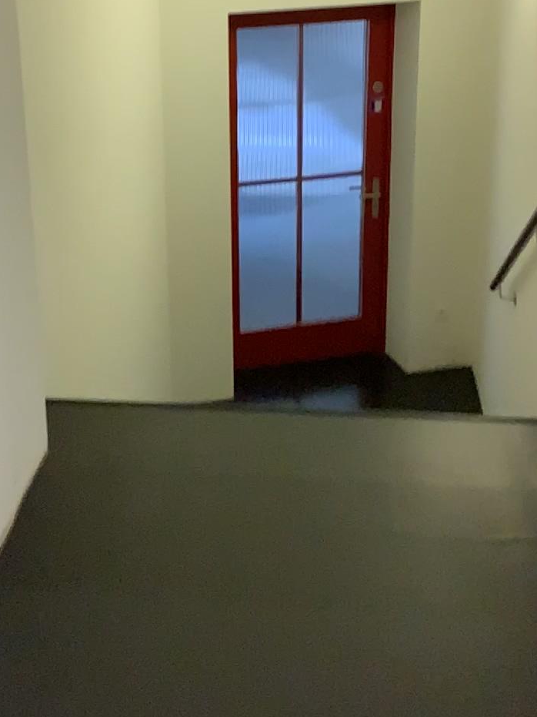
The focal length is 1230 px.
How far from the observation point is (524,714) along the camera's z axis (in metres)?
2.32

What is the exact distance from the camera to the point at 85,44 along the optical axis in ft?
13.1

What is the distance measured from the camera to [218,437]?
3.27 metres

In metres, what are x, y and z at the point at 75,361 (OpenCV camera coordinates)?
(-0.66, 0.01, 4.18)

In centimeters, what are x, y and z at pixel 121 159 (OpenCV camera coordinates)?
(-50, -67, 412)

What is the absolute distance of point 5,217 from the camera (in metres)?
2.61

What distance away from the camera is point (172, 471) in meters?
3.08

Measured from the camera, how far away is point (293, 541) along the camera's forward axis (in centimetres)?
279

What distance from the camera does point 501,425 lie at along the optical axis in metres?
3.34

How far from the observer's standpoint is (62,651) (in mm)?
2447

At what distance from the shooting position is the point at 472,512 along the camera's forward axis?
2901mm
